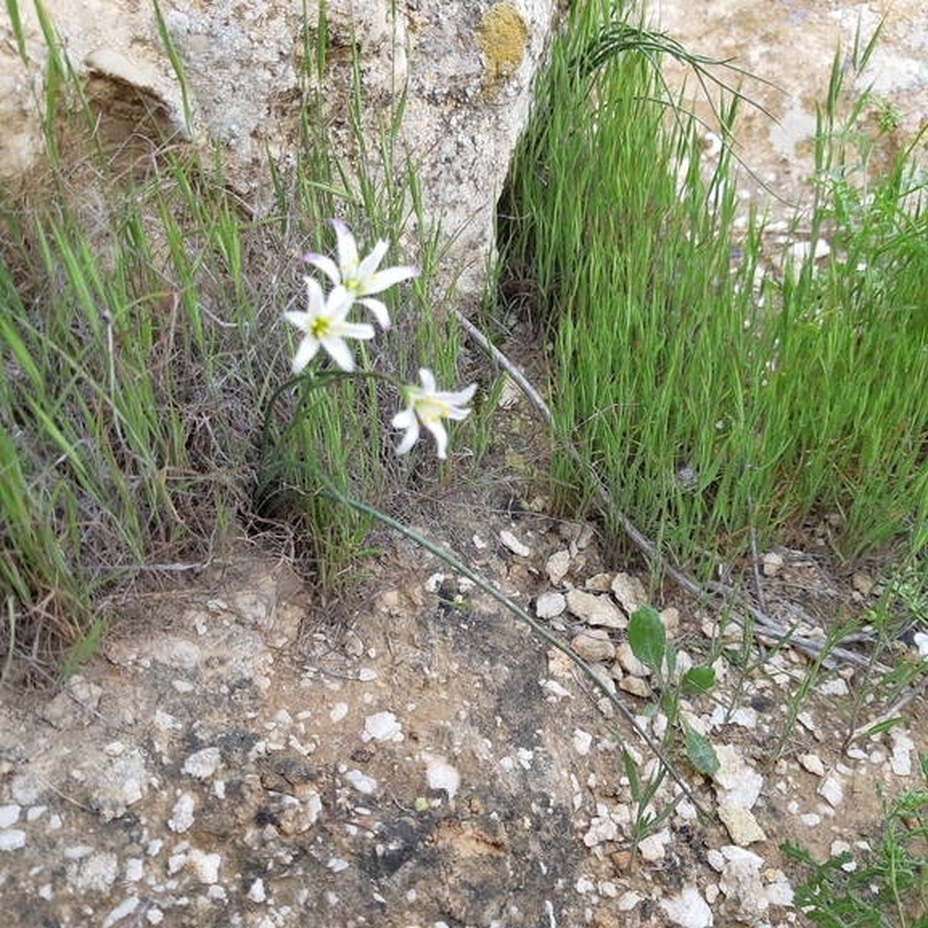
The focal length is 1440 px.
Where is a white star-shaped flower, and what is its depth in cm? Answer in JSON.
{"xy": [361, 271], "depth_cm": 42.6}
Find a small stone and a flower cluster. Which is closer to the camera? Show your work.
Small stone: at (735, 779), depth ≈ 50.4 cm
Flower cluster: at (340, 328), depth ≈ 41.2 cm
Depths: 41.2 < 50.4
Closer: flower cluster
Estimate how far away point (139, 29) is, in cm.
50.4
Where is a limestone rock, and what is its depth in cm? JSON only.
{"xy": [595, 610], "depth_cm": 54.5}
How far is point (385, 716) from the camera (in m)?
0.48
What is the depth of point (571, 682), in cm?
51.9
